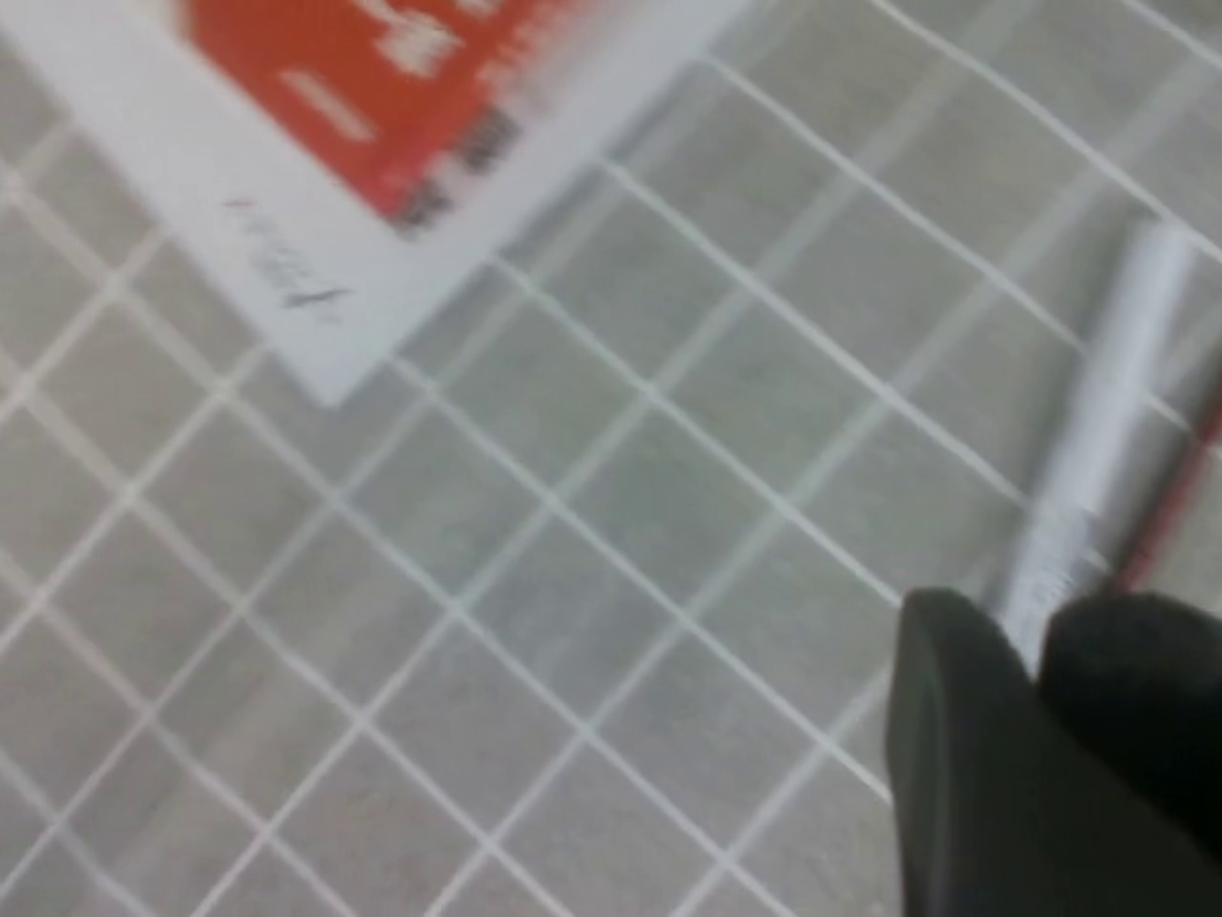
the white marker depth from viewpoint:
28 cm
